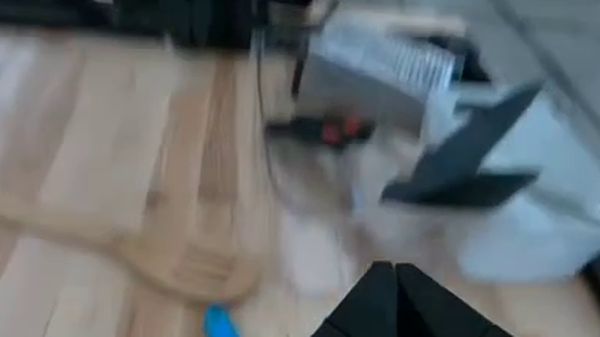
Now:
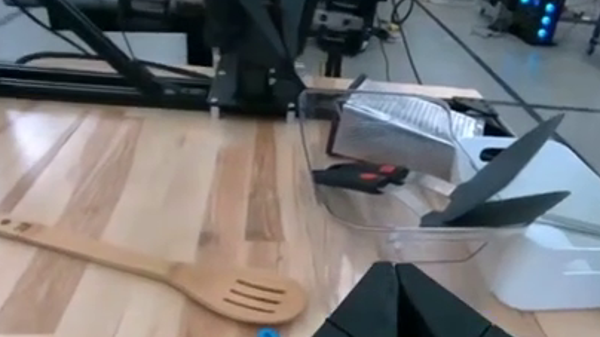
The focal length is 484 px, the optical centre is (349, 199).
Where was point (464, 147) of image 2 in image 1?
[438, 103]
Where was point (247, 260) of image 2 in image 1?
[198, 225]
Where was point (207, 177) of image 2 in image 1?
[158, 124]
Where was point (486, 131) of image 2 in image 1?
[465, 73]
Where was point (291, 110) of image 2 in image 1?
[255, 38]
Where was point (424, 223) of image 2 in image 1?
[391, 192]
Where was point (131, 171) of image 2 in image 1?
[72, 116]
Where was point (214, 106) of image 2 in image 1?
[168, 35]
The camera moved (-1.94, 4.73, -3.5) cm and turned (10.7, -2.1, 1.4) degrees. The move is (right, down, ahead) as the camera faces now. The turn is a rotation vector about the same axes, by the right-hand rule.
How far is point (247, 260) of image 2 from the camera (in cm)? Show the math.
Same point in image 1: (198, 225)
Lens distortion: small
Without the rotation = (198, 225) rotated by (-10.7, 2.1, -1.4) degrees = (215, 320)
Disparity in y = 320 - 260 = 60 px
Pixels from centre = 320 - 199 = 121 px
Depth = (focal length * move down - pixels from centre * move ahead) / disparity = (484 * 4.73 - 121 * (-3.5)) / 60 = (2289.32 - (-423.5)) / 60 = 2712.82 / 60 = 45.2 cm
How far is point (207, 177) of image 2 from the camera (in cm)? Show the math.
Same point in image 1: (158, 124)
Lens distortion: small
Without the rotation = (158, 124) rotated by (-10.7, 2.1, -1.4) degrees = (179, 220)
Disparity in y = 220 - 177 = 43 px
Pixels from centre = 220 - 199 = 21 px
Depth = (focal length * move down - pixels from centre * move ahead) / disparity = (484 * 4.73 - 21 * (-3.5)) / 43 = (2289.32 - (-73.5)) / 43 = 2362.82 / 43 = 54.9 cm
